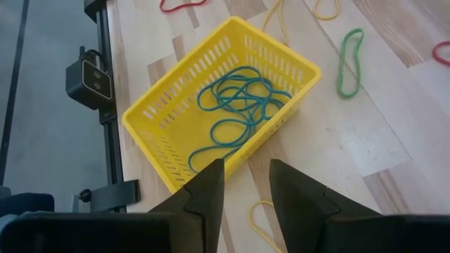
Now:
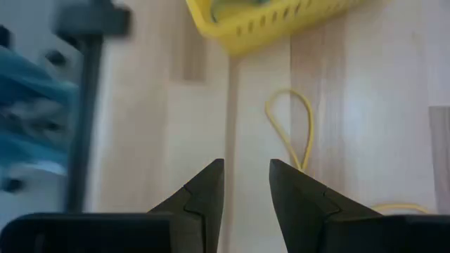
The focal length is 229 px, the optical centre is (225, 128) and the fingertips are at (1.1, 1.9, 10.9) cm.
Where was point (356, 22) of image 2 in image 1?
[287, 136]
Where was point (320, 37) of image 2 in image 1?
[267, 155]
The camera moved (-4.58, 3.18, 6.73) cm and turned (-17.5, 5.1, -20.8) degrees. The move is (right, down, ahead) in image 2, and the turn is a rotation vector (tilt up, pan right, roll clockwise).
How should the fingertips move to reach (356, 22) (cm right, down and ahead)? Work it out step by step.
Match in image 1: (287, 136)
Lens distortion: small
Corrected for the turn = (287, 136) rotated by (17.5, -5.1, 20.8) degrees = (273, 85)
Disparity in x = 273 − 356 = -83 px
Pixels from centre = 273 − 225 = 48 px
Depth = (focal length × move right − pixels from centre × move ahead) / disparity = (229 × (-4.58) − 48 × 6.73) / (-83) = (-1048.82 − 323.04) / (-83) = -1371.86 / (-83) = 16.5 cm
Right of the camera ≈ 9.5 cm
Down from the camera ≈ -7.8 cm
Offset = (right, down, depth) − fingertips = (9.5, -7.8, 16.5) − (1.1, 1.9, 10.9) = (8.4, -9.7, 5.6) cm
If I closed now, would that point be between the fingertips? no
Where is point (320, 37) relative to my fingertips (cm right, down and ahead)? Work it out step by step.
Match in image 1: (267, 155)
Lens distortion: small
Corrected for the turn = (267, 155) rotated by (17.5, -5.1, 20.8) degrees = (247, 96)
Disparity in x = 247 − 320 = -73 px
Pixels from centre = 247 − 225 = 22 px
Depth = (focal length × move right − pixels from centre × move ahead) / disparity = (229 × (-4.58) − 22 × 6.73) / (-73) = (-1048.82 − 148.06) / (-73) = -1196.88 / (-73) = 16.4 cm
Right of the camera = (x − centre x) × depth / focal length = (320 − 225) × 16.4 / 229 = 6.8 cm
Down from the camera = (y − centre y) × depth / focal length = (37 − 128) × 16.4 / 229 = -6.5 cm
Offset = (right, down, depth) − fingertips = (6.8, -6.5, 16.4) − (1.1, 1.9, 10.9) = (5.7, -8.4, 5.5) cm
If I closed now, would that point be between the fingertips? no
